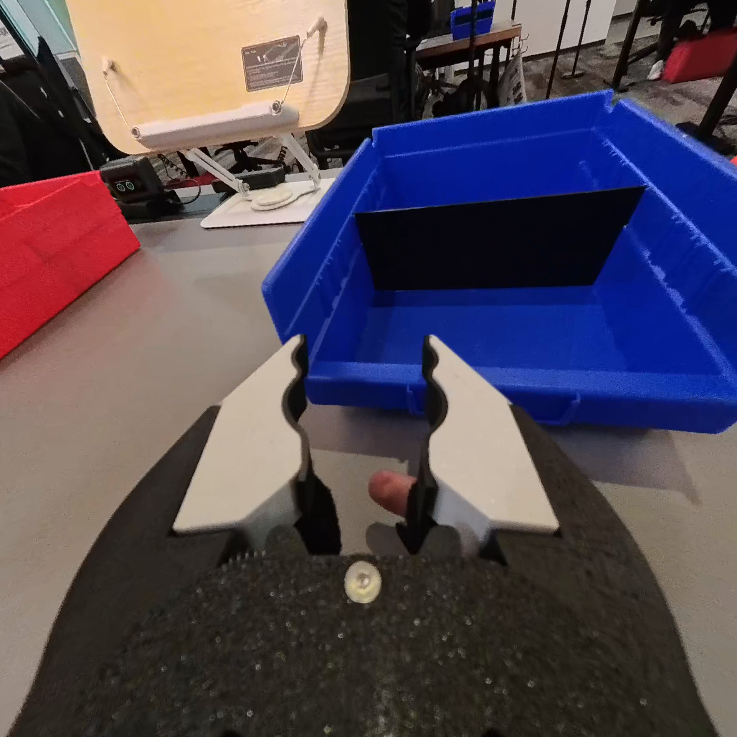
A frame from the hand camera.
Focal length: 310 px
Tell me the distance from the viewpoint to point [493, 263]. Close to 25.5 centimetres.
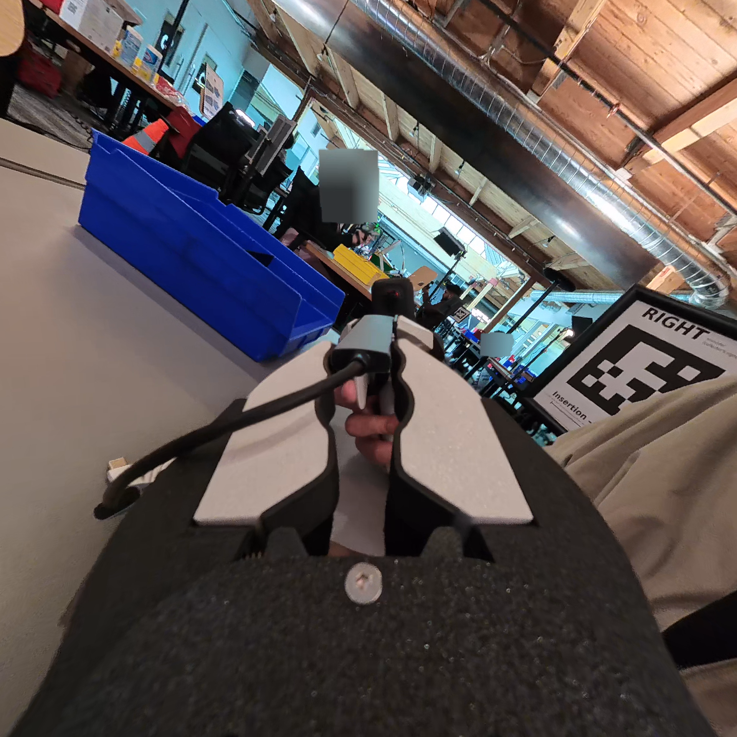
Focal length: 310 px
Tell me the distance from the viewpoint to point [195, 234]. Close to 33.1 centimetres.
